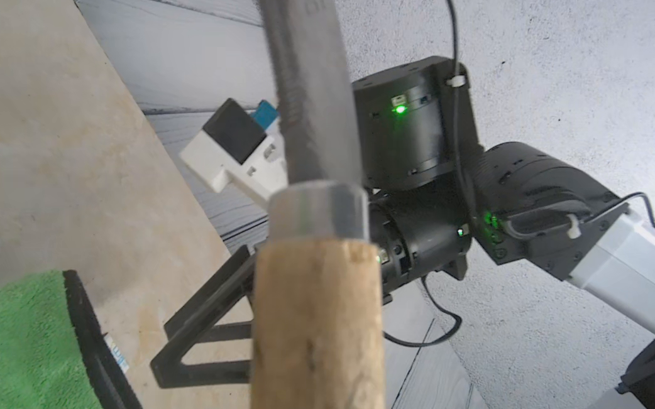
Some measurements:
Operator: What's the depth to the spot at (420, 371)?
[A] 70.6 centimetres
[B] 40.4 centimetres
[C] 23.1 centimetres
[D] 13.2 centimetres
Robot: A
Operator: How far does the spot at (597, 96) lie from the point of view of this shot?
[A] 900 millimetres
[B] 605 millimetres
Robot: B
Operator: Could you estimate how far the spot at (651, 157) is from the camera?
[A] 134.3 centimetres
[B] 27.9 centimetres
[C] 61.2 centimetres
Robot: C
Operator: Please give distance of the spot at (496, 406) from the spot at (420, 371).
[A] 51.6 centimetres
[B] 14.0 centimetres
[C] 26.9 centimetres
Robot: B
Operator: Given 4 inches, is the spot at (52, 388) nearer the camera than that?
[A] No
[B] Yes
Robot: A
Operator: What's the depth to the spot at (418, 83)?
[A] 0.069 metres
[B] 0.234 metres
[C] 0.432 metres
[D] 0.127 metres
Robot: B
